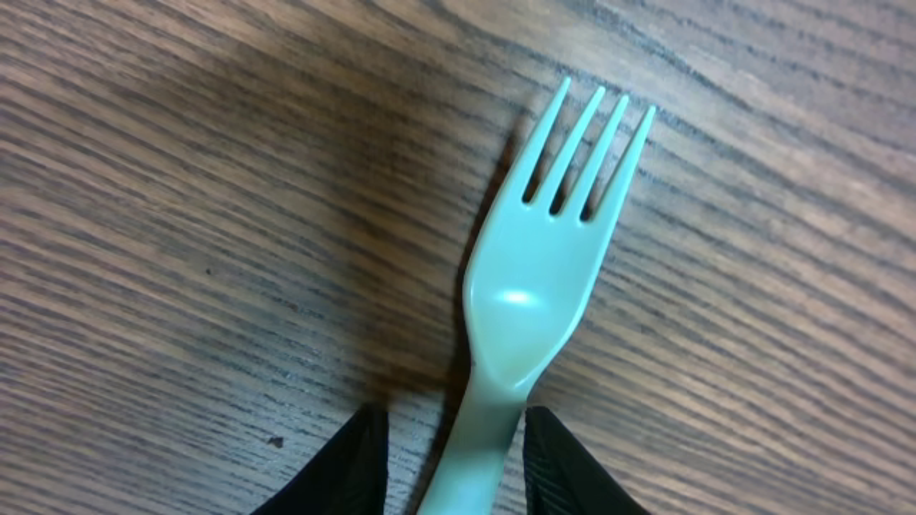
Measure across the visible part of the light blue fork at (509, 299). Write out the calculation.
True size ≈ 2.5 cm
Opposite edges: (464, 283), (575, 324)
Size in pixels = sqrt((575 - 464)^2 + (324 - 283)^2) = 118 px
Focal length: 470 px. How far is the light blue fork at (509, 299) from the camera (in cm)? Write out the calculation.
Distance = focal length * true size / size in pixels = 470 * 2.5 / 118 = 10.0 cm
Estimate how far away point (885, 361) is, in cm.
10.5
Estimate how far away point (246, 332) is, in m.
0.099
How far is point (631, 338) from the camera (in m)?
0.102
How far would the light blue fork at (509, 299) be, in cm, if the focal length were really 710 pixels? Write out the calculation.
Distance = focal length * true size / size in pixels = 710 * 2.5 / 118 = 15.0 cm
